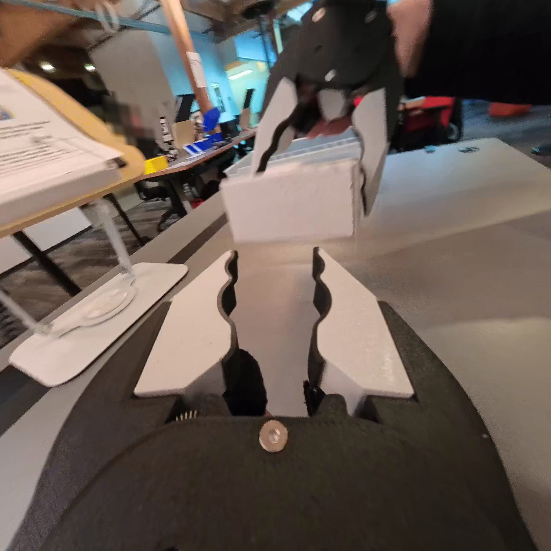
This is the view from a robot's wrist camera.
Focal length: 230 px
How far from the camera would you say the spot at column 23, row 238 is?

Its depth is about 137 cm.

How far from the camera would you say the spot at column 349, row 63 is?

Its depth is about 19 cm.

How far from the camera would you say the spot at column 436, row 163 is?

Its depth is about 51 cm.

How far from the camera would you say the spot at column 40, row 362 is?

Its depth is about 29 cm.

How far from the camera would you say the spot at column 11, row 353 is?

Its depth is about 33 cm.

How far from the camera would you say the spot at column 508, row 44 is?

Its depth is about 22 cm.

